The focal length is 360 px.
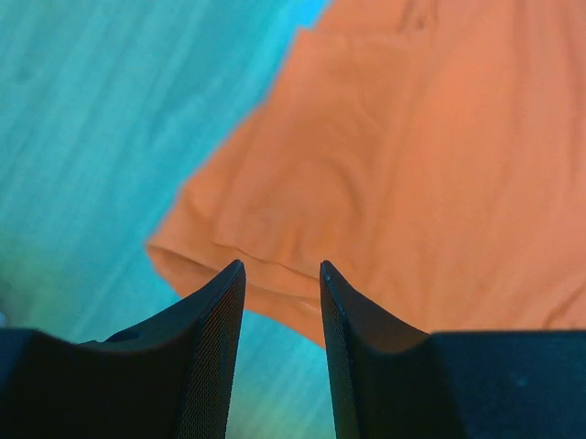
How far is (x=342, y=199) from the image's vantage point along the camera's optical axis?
26.2 centimetres

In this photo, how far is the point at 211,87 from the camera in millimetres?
250

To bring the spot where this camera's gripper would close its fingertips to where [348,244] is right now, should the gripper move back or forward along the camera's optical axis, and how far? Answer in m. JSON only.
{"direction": "forward", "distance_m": 0.116}

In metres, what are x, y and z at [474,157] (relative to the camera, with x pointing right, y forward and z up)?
(0.133, 0.265, 0.050)

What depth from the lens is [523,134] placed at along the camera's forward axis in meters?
0.265

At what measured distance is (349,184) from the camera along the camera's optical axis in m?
0.261

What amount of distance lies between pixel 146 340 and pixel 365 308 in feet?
0.175

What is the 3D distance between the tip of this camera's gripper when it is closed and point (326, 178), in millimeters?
124

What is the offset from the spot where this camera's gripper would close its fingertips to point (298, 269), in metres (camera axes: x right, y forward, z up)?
(0.008, 0.116, -0.017)

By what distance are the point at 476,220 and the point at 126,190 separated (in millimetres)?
259

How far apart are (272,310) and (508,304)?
18.6 cm

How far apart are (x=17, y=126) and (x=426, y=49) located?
0.958ft

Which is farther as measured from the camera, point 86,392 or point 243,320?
point 243,320

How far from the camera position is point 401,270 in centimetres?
27.1

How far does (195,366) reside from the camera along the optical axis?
0.077 m

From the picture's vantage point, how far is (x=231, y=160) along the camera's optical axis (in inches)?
10.09

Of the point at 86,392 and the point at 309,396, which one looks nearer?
the point at 86,392

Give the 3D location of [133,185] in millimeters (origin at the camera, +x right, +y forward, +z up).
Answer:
(-116, 255, 28)

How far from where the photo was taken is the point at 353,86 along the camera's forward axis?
0.833ft

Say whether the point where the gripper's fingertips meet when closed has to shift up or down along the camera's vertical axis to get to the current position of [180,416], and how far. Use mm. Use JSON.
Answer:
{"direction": "down", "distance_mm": 21}

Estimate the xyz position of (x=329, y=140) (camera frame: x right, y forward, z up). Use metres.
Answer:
(0.024, 0.257, 0.060)

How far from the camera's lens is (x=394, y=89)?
25.6 centimetres

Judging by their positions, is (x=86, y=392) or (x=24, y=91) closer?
(x=86, y=392)

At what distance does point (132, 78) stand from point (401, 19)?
0.193 metres

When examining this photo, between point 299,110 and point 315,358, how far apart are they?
18.6cm
